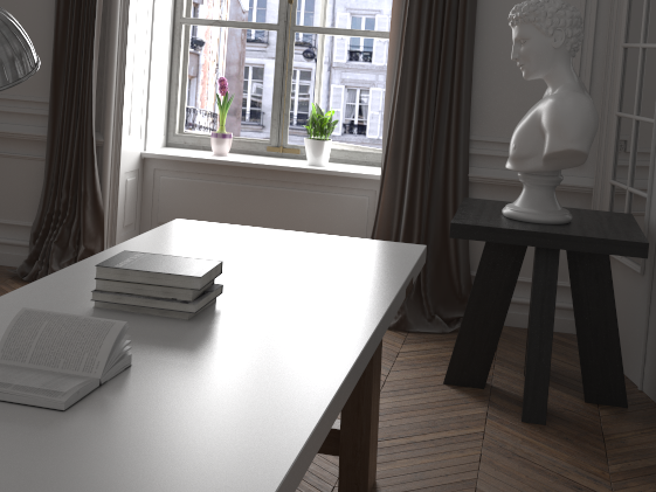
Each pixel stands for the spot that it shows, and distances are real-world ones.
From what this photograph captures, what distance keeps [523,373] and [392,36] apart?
5.97 ft

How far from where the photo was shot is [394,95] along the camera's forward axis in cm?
528

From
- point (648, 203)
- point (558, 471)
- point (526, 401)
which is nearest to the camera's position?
point (558, 471)

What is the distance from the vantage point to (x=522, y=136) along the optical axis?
4115mm

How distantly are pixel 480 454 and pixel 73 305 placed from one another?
182cm

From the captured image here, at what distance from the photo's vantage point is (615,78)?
5.01m

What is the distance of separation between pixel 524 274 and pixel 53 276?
10.6ft

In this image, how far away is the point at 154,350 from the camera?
2.21m

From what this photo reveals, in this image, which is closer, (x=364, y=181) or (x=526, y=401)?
(x=526, y=401)

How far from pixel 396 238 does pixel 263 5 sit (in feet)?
14.0

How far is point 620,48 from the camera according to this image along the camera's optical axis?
491 centimetres

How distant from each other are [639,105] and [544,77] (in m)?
0.77

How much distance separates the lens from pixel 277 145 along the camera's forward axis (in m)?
6.31

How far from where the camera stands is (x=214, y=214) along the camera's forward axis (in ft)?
20.1

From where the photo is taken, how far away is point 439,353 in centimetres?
494

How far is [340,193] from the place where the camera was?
5961 millimetres

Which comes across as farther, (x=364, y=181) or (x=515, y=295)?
(x=364, y=181)

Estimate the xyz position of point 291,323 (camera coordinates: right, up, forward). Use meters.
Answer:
(-0.09, -0.18, 2.48)

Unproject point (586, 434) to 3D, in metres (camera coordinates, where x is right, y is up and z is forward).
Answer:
(0.99, -0.71, 4.05)

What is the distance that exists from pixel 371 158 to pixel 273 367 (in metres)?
4.13

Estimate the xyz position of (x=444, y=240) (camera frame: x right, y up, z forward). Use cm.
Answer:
(61, 3, 541)

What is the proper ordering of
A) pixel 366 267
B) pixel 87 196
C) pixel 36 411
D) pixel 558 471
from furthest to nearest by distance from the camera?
1. pixel 87 196
2. pixel 558 471
3. pixel 366 267
4. pixel 36 411

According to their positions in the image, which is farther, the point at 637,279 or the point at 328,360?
the point at 637,279
